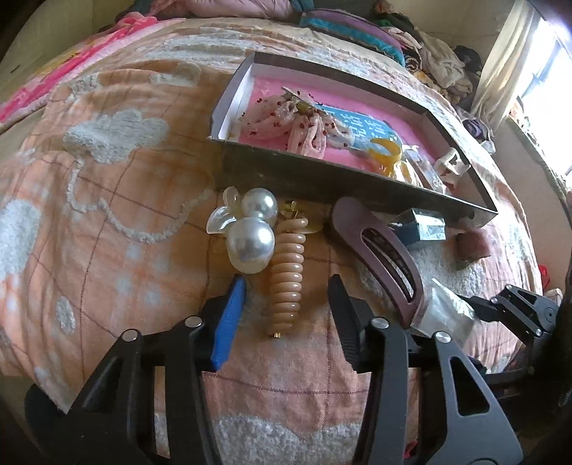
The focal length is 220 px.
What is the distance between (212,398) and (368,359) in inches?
3.28

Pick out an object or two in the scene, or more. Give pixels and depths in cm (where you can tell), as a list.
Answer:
- tray (322, 179): 12.9 cm
- beige coil hair tie (286, 258)

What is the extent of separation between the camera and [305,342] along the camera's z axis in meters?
0.110

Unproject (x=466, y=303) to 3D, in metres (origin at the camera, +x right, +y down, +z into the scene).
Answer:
(0.140, 0.059, 0.120)

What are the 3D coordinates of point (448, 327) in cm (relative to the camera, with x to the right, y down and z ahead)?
(11.9, 7.3, 11.6)

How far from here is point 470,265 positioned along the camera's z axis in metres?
0.174

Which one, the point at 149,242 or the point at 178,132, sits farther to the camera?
the point at 178,132

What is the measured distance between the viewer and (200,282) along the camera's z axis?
11.2cm

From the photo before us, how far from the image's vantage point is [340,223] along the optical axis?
12.9 centimetres

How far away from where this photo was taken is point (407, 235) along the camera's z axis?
14.0 cm

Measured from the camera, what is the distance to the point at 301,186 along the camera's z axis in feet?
0.449

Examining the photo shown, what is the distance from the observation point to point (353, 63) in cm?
45.2

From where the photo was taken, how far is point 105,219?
0.108m

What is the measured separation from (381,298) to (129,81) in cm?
37.7

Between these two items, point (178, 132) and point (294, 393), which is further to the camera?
point (178, 132)

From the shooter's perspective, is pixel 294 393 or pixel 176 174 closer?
pixel 294 393

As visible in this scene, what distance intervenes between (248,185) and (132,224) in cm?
8.0

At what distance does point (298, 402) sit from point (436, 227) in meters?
0.153
